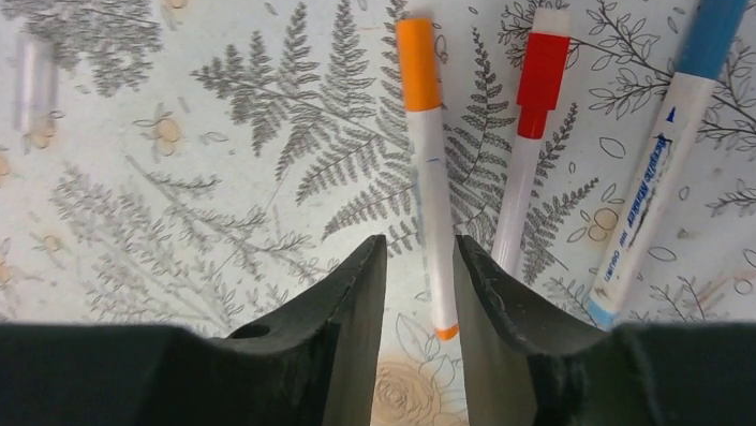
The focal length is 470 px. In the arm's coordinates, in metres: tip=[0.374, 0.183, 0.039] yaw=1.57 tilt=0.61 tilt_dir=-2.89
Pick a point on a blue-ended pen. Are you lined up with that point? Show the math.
Blue-ended pen: pixel (725, 1)
Going straight down, the gripper lands at: (431, 216)
Gap right in the image ~ 0.089 m
Gap up in the image ~ 0.073 m
Image right, in the arm's axes = (cos(yaw), sin(yaw)) = (cos(1.57), sin(1.57)) = (0.001, 1.000)
Image up, in the arm's axes = (-sin(yaw), cos(yaw)) = (-1.000, 0.001)
Move = gap right * image right + gap up * image up = 0.089 * (0.001, 1.000) + 0.073 * (-1.000, 0.001) = (-0.073, 0.089) m
New position = tip + move = (0.374, 0.183) + (-0.073, 0.089) = (0.301, 0.272) m
Distance to move = sqrt((-0.073)**2 + 0.089**2) = 0.115 m
Lined up (within 0.02 m)? 0.115 >= 0.02, so no
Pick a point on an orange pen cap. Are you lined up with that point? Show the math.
Orange pen cap: pixel (415, 28)
Going straight down, the gripper lands at: (431, 216)
Gap right in the image ~ -0.004 m
Gap up in the image ~ 0.067 m
Image right, in the arm's axes = (cos(yaw), sin(yaw)) = (cos(1.57), sin(1.57)) = (0.001, 1.000)
Image up, in the arm's axes = (-sin(yaw), cos(yaw)) = (-1.000, 0.001)
Move = gap right * image right + gap up * image up = -0.004 * (0.001, 1.000) + 0.067 * (-1.000, 0.001) = (-0.067, -0.004) m
New position = tip + move = (0.374, 0.183) + (-0.067, -0.004) = (0.307, 0.179) m
Distance to move = sqrt((-0.067)**2 + (-0.004)**2) = 0.067 m
Lined up (within 0.02 m)? 0.067 >= 0.02, so no
